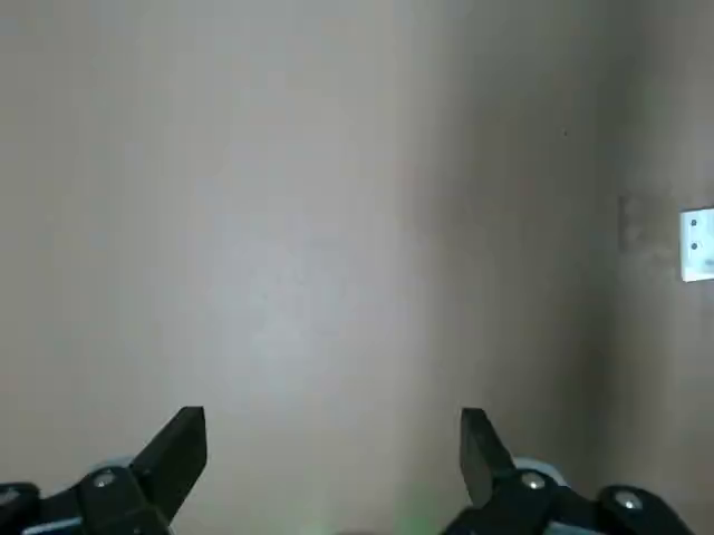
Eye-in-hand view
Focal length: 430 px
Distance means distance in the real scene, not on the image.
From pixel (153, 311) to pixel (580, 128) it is 25.8 inches.
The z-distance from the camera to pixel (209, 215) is 23.9 inches.
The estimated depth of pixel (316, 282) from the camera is 24.5 inches.
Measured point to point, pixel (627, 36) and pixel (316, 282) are 20.9 inches apart.
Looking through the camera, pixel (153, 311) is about 24.9 inches away.
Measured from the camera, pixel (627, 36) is 22.3 inches away.
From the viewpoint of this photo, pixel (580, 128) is 23.0 inches away.
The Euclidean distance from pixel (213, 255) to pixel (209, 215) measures 2.2 inches.
